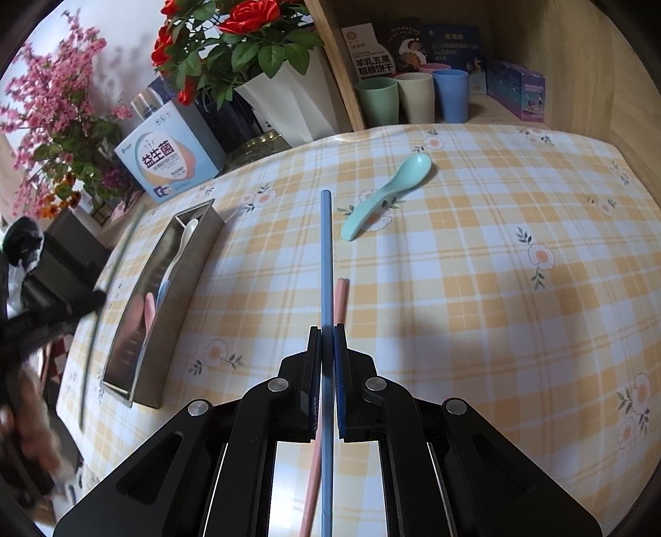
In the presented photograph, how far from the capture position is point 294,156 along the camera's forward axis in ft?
1.281

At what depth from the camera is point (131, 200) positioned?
79.9 centimetres

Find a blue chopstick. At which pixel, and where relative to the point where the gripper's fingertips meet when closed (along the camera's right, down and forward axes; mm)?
(326, 256), offset (-1, -47, 23)

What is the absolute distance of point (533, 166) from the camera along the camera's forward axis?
23.4 cm

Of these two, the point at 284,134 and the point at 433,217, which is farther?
the point at 284,134

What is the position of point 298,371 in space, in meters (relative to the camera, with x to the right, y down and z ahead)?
(-0.010, 0.035, 0.088)

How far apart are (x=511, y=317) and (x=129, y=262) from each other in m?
0.621

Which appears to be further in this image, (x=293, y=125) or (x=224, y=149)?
(x=224, y=149)

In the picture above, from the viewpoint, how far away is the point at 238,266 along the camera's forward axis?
285 mm

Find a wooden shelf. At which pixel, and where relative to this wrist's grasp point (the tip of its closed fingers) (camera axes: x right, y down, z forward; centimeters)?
(337,74), offset (1.5, -32.4, 15.7)

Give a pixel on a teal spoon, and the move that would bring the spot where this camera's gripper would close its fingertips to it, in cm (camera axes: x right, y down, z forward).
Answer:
(384, 194), offset (5.9, -11.9, 12.2)

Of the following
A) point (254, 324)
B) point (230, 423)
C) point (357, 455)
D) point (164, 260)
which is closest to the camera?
point (230, 423)

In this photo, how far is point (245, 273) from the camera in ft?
0.897

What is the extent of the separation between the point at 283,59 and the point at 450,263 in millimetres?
308

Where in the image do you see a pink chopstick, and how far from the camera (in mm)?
(341, 298), 217 mm

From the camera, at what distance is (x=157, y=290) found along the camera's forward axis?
0.307 metres

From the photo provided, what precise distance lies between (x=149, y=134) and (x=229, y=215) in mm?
391

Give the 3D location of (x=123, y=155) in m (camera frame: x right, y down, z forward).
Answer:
(-0.565, -0.330, 0.485)

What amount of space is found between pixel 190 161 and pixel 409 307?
1.982 ft

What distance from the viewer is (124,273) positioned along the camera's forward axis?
406 mm

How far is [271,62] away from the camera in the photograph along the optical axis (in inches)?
9.14
